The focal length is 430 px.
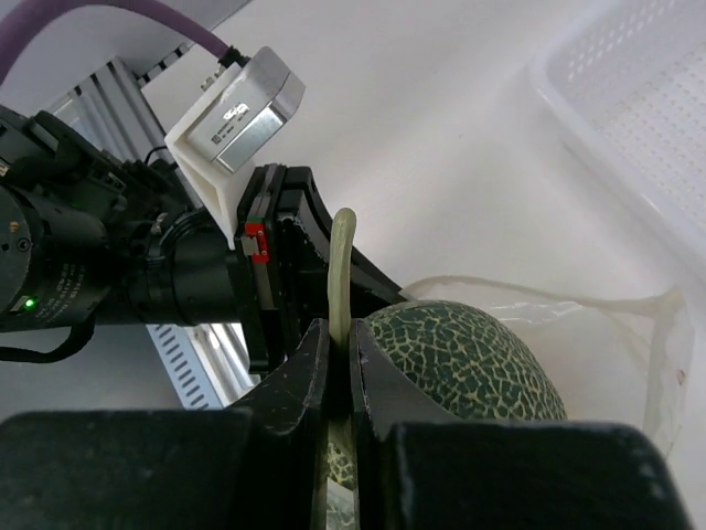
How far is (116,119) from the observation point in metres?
0.587

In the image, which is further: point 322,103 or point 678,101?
point 322,103

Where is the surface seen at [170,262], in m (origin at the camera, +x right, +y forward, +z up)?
(-0.089, 0.211, 0.003)

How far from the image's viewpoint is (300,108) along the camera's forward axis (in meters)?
0.516

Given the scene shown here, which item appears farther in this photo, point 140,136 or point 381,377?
point 140,136

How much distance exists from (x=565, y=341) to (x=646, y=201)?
5.54 inches

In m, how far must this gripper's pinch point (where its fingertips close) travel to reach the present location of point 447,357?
0.044

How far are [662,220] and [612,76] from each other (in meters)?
0.191

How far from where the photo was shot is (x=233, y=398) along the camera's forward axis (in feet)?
1.457

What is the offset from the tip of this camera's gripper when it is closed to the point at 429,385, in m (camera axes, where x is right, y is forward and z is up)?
(0.031, 0.005, -0.021)

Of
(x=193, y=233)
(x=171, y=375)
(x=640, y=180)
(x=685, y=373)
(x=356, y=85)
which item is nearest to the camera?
(x=193, y=233)

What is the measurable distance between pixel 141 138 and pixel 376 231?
350 mm

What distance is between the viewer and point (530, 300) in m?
0.398

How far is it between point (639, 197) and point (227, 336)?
394mm

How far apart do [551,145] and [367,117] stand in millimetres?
197

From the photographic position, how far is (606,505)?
30mm

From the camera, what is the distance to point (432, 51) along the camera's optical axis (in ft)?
1.605

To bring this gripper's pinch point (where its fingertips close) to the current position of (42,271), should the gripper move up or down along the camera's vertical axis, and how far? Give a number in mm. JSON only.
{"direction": "up", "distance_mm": 19}

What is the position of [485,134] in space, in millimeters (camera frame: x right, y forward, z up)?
(139, 449, 140)

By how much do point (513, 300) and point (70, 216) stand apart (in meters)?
0.353

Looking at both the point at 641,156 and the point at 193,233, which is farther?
the point at 641,156

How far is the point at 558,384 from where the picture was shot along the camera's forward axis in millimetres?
374

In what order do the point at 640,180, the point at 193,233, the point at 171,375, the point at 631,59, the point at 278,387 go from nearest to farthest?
the point at 278,387
the point at 193,233
the point at 640,180
the point at 631,59
the point at 171,375

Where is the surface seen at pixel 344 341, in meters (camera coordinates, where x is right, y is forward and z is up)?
(-0.002, 0.121, -0.020)

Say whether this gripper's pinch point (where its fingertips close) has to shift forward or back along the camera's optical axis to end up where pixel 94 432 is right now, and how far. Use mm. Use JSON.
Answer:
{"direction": "back", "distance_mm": 116}

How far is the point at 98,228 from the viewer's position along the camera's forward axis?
0.620ft

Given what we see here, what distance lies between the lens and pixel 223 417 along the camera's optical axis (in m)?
0.034
